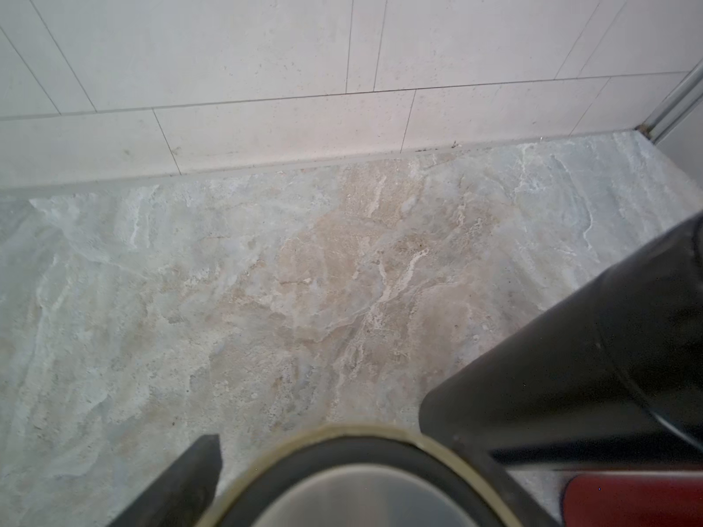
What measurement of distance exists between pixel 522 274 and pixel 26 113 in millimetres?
579

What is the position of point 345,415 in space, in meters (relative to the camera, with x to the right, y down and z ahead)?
(-0.006, 0.124, 0.252)

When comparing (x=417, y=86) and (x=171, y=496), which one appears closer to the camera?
(x=171, y=496)

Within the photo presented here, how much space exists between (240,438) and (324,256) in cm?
18.6

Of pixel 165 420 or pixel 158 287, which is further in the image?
pixel 158 287

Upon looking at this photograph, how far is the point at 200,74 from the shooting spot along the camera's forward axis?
0.324 m

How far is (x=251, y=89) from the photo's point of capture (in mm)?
350

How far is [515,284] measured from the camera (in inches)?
13.54

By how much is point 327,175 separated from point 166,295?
240mm

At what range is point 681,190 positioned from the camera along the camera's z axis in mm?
461

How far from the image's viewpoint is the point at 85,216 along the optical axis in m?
0.331

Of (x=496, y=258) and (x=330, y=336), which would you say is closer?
(x=330, y=336)

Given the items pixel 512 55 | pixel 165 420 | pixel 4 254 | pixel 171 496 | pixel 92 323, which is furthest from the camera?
pixel 512 55

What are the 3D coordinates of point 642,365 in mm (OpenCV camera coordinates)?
(83, 27, 88)

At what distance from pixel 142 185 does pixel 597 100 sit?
66.7cm

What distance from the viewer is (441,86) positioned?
408 mm

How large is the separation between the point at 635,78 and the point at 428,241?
0.409 m

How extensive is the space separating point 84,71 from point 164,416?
333 mm

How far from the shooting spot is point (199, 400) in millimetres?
245

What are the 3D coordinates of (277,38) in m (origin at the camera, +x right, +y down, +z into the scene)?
(-0.080, -0.224, 0.318)

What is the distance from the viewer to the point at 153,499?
6.1 centimetres

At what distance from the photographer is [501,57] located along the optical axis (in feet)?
1.303

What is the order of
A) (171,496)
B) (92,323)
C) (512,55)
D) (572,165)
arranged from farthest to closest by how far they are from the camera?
1. (572,165)
2. (512,55)
3. (92,323)
4. (171,496)
